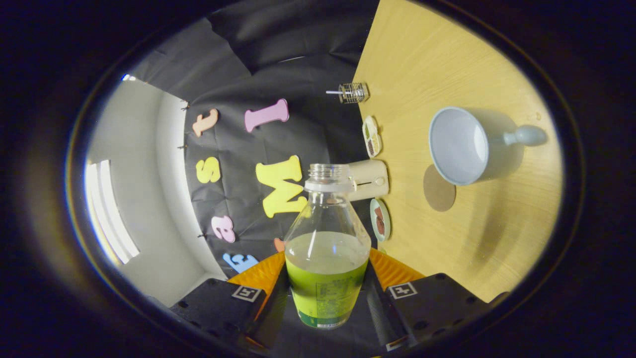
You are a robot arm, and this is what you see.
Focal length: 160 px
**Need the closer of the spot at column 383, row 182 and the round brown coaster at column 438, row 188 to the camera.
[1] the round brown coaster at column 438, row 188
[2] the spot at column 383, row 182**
[1]

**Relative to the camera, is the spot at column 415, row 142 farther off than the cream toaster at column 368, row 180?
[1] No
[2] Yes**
[1]

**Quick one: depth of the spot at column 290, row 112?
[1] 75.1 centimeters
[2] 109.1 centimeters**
[1]

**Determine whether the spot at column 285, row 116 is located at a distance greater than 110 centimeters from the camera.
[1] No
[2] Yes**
[1]

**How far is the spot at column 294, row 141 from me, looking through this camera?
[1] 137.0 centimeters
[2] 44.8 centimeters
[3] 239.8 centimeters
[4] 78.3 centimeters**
[4]

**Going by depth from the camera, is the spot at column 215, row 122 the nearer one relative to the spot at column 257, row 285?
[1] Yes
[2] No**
[2]

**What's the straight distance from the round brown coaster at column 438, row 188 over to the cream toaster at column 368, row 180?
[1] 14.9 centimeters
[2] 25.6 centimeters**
[2]

